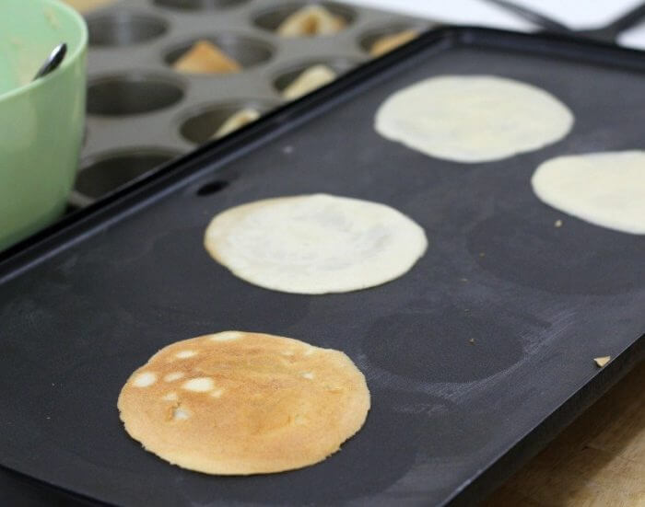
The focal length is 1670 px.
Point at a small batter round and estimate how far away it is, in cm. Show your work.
Position in the image: (315, 244)
Endpoints: (205, 240), (426, 246)
Size in the image = √((426 - 205)² + (246 - 240)²) = 221 px
Physical size ≈ 10.5 cm
Depth = focal length × physical size / size in the image = 1670 × 10.5 / 221 = 79.3 cm
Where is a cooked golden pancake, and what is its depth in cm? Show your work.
Position in the image: (243, 403)
Endpoints: (118, 405), (369, 401)
Size in the image = √((369 - 118)² + (405 - 401)²) = 251 px
Physical size ≈ 10.1 cm
Depth = focal length × physical size / size in the image = 1670 × 10.1 / 251 = 67.2 cm
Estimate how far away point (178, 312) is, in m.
0.739
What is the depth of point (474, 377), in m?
0.693
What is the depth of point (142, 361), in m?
0.706
